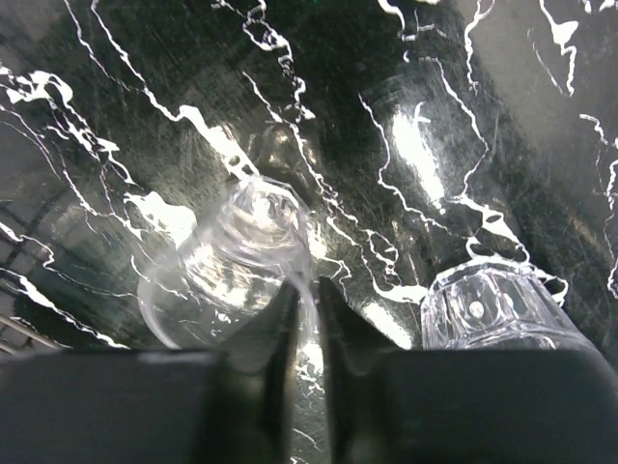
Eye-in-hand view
Between point <561, 126> and point <7, 188>, the more distant from the lens is point <7, 188>.
Between point <491, 220> and point <479, 125>, the more distant from the lens is point <491, 220>.
Between point <236, 183> and point <481, 80>, the more distant from the lens is point <236, 183>.
From where the picture was taken, point <42, 99> is about one hundred seventy millimetres away.
The 3D distance between point <479, 125> and point <42, 99> comes to one hundred ninety-five millimetres.
The distance of point <7, 188> from point <481, 80> is about two hundred thirty-nine millimetres.
Point <561, 126> and point <236, 183> are one hundred forty-eight millimetres apart.
